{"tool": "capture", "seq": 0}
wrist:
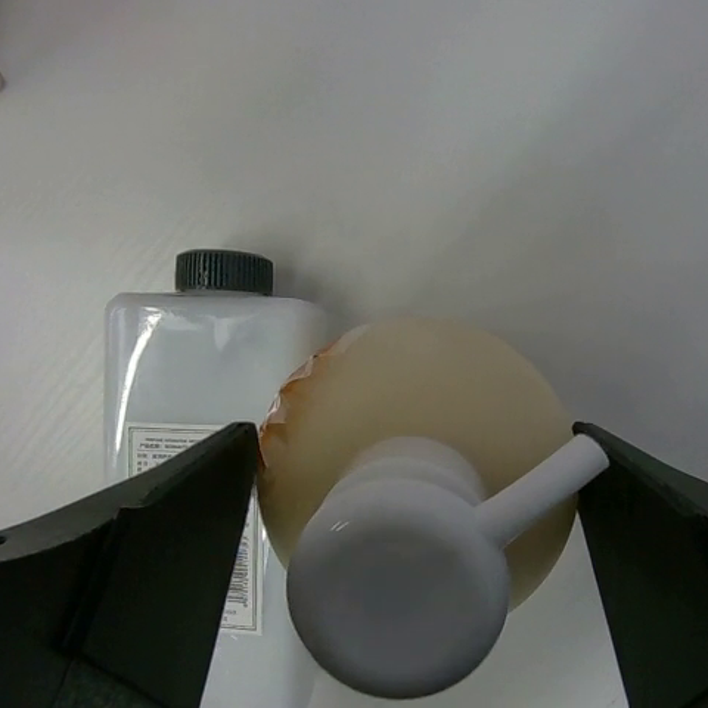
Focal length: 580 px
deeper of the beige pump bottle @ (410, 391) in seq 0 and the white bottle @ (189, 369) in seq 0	white bottle
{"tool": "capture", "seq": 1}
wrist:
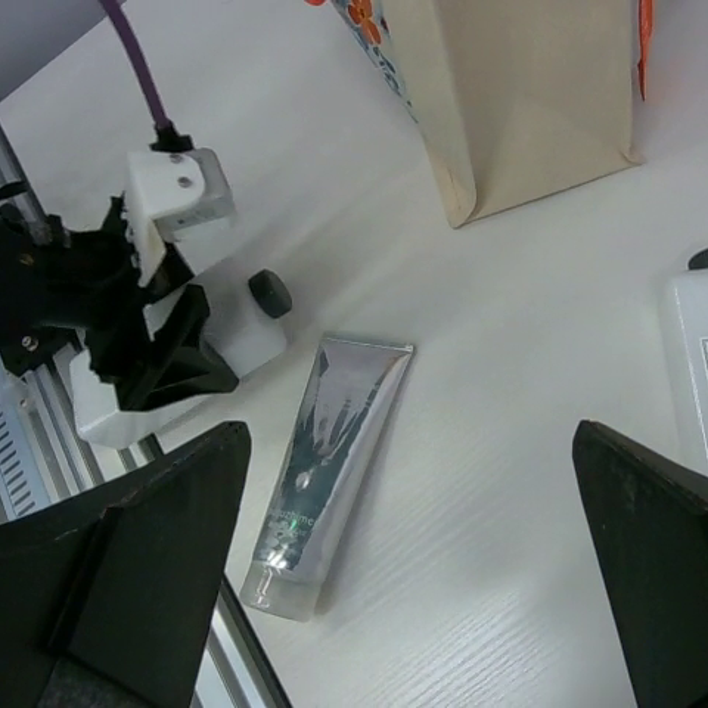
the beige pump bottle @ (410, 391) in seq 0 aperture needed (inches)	3
